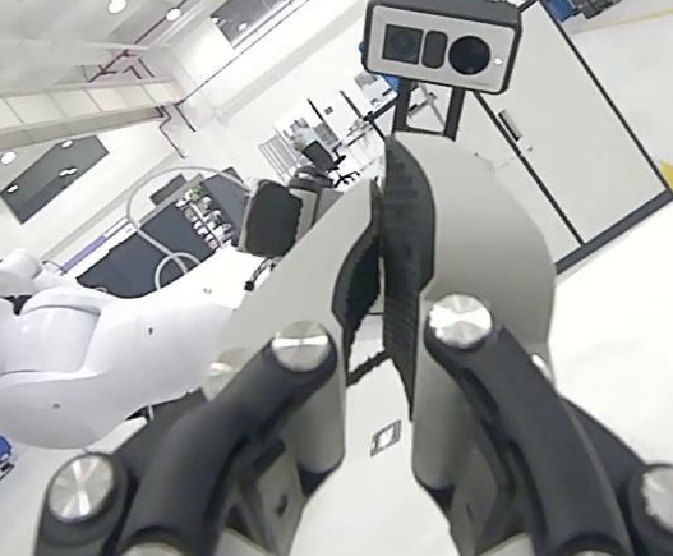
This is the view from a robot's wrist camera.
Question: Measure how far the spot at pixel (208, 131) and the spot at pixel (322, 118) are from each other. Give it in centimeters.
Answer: 137.8 cm

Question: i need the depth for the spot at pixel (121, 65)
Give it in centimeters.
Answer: 642.4 cm

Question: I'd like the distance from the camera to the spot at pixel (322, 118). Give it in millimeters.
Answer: 5456 mm

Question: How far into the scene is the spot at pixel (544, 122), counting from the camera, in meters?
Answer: 1.825 m

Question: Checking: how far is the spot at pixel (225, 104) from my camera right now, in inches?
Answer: 239.8 in

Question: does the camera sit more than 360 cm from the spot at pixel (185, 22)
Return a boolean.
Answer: true

